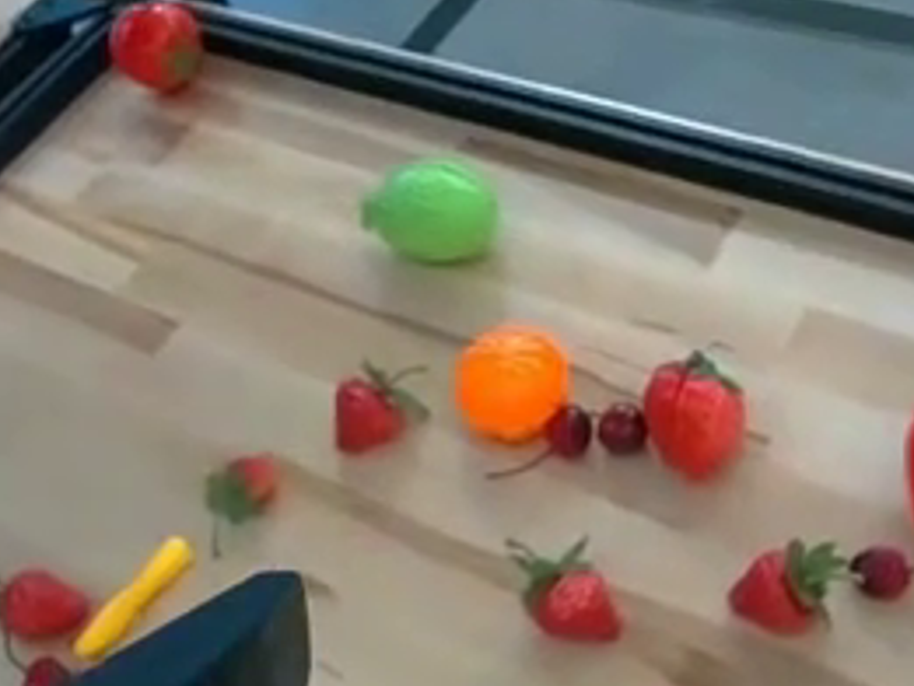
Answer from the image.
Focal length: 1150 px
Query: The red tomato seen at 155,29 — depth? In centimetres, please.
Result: 70.1
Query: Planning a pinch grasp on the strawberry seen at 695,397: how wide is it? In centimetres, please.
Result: 4.9
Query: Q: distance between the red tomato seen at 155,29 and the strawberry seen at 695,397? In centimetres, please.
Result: 44.6
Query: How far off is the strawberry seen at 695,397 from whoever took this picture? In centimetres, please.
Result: 47.9
